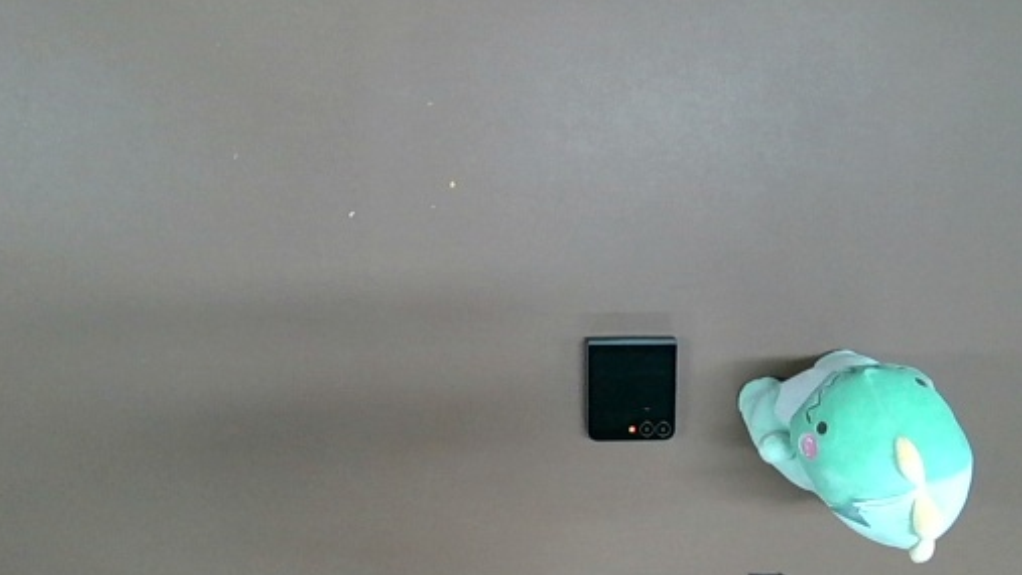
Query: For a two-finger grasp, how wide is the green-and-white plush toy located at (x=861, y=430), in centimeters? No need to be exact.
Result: My estimate is 10cm.
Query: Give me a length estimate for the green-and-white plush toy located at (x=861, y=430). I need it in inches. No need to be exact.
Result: It's 6in long.
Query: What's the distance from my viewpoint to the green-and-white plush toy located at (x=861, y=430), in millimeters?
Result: The green-and-white plush toy located at (x=861, y=430) sits about 461mm away.
